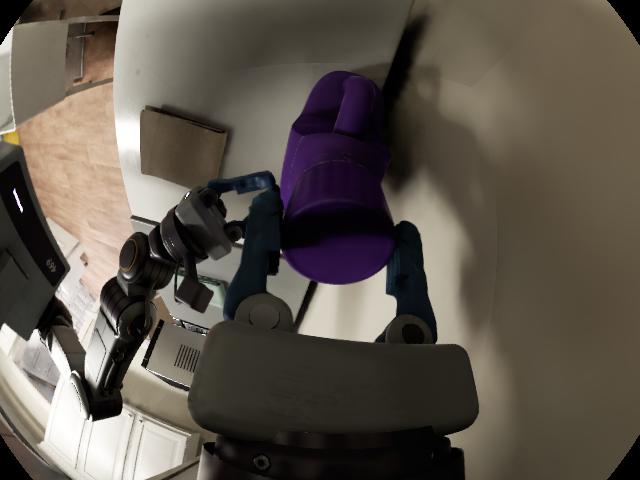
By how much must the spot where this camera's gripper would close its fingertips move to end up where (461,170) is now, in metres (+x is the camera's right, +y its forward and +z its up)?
(0.097, 0.019, 0.043)

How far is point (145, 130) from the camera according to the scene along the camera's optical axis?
313 millimetres

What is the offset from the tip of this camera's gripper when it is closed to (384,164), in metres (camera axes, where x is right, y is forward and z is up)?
(0.037, 0.030, 0.045)

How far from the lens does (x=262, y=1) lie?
19.6 cm

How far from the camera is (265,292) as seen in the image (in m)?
0.07

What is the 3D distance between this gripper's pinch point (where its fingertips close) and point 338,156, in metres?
0.04

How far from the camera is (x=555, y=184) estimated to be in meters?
0.06

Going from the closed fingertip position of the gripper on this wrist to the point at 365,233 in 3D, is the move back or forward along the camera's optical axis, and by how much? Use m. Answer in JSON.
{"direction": "back", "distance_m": 0.023}

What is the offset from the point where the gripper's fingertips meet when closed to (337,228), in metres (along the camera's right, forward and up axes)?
(-0.002, -0.024, -0.004)

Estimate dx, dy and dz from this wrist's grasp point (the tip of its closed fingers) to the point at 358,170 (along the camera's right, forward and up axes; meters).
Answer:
(0.010, -0.010, 0.027)

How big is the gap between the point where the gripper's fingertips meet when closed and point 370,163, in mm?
53

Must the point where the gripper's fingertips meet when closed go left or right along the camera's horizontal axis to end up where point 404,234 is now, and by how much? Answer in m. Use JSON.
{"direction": "right", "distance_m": 0.033}

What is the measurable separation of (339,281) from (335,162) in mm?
65

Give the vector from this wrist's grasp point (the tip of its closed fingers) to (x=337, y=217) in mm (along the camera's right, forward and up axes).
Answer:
(-2, -28, 0)

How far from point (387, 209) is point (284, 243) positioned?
0.167 feet

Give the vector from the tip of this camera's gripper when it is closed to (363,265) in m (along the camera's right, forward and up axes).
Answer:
(0.012, -0.010, -0.022)

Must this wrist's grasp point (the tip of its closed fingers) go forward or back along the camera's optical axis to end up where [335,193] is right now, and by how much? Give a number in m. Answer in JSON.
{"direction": "back", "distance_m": 0.032}

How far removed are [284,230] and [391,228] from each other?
48mm

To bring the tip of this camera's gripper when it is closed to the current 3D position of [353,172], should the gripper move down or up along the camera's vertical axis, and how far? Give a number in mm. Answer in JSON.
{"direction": "up", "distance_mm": 24}

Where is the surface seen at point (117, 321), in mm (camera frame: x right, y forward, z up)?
(-226, 168, -91)
